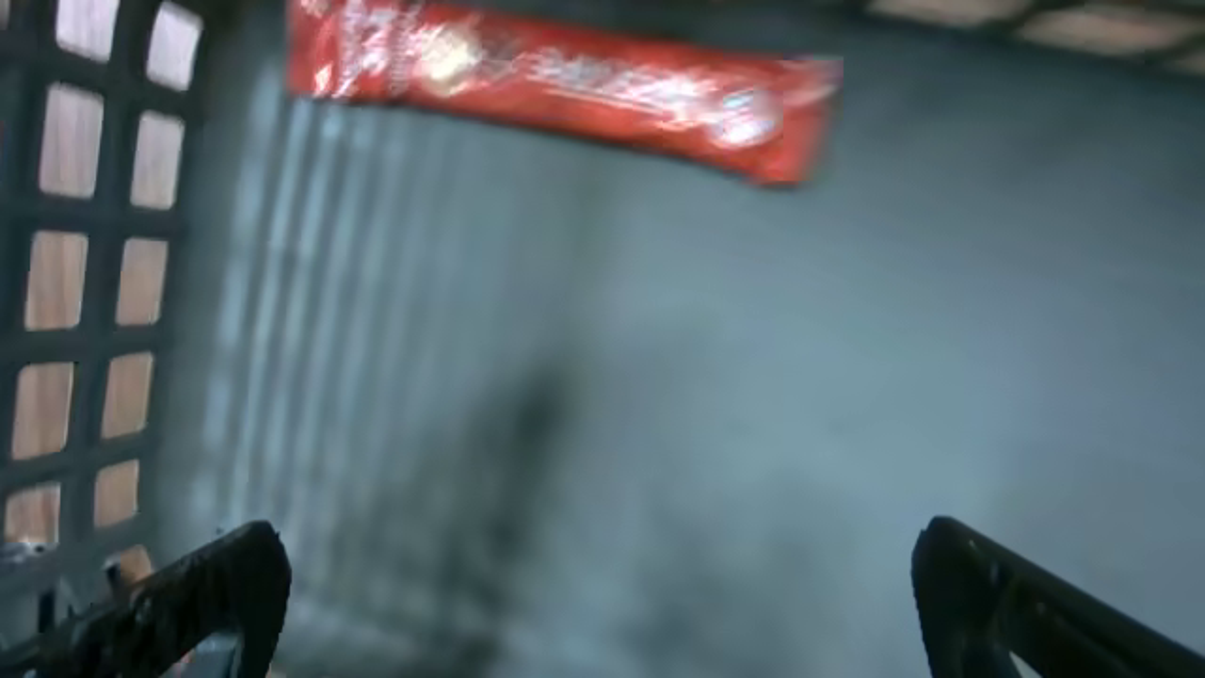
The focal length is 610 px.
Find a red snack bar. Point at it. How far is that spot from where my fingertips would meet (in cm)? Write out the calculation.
Where the fingertips would meet: pixel (598, 557), depth ~ 9.5 cm
Red snack bar: pixel (563, 85), depth ~ 17.9 cm
Forward = object depth - fingertip depth = 17.9 - 9.5 = 8.4 cm
Right of the fingertips ~ -1.1 cm
Down from the fingertips ~ -10.9 cm
Straight-line distance = sqrt(forward**2 + right**2 + down**2) = sqrt(8.4**2 + (-1.1)**2 + (-10.9)**2) = 13.8 cm
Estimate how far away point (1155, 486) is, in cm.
17.8
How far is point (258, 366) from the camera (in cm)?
20.3
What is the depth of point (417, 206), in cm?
19.5
